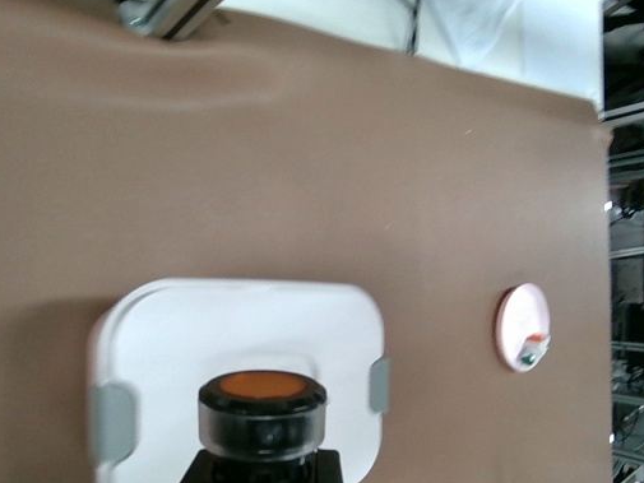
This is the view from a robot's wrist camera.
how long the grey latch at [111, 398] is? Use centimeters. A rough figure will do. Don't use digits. six centimetres
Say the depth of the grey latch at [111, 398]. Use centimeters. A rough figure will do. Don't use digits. forty centimetres
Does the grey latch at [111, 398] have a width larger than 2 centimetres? yes
